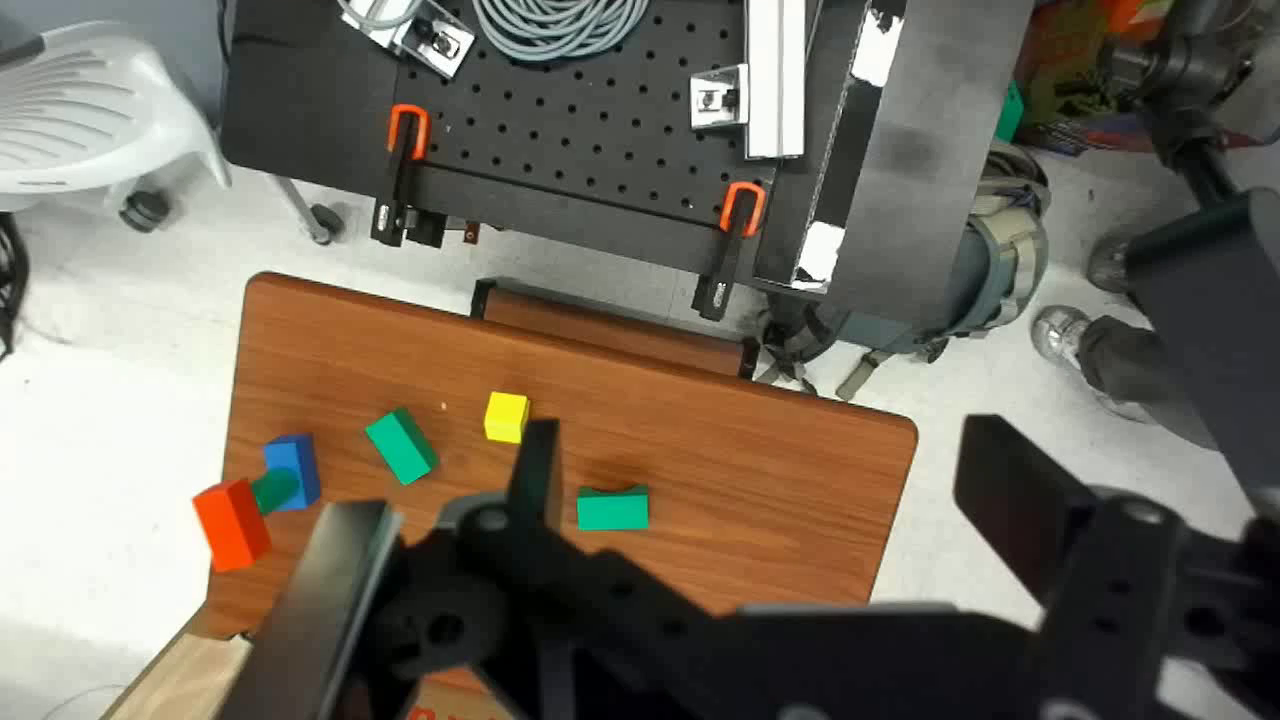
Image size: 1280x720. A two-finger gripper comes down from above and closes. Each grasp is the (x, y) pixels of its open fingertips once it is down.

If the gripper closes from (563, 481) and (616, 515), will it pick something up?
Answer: No

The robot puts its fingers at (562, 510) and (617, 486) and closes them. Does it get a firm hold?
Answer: No

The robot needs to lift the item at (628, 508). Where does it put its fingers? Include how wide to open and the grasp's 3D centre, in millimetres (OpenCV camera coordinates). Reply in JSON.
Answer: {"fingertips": [[607, 459], [626, 538]], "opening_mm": 76, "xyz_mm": [-21, 120, 640]}

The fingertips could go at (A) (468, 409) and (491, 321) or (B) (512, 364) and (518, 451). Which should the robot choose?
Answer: B

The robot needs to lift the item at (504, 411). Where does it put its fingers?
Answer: [[485, 405], [540, 413]]

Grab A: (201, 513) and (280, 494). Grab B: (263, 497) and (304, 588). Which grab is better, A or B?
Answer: A

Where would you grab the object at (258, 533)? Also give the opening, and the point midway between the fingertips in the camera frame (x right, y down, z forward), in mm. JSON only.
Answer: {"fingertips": [[209, 470], [276, 556]], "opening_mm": 88, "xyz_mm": [-325, 124, 599]}

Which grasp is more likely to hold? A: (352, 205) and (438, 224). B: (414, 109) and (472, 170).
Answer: A

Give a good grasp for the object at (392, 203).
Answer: [[383, 170], [428, 182]]

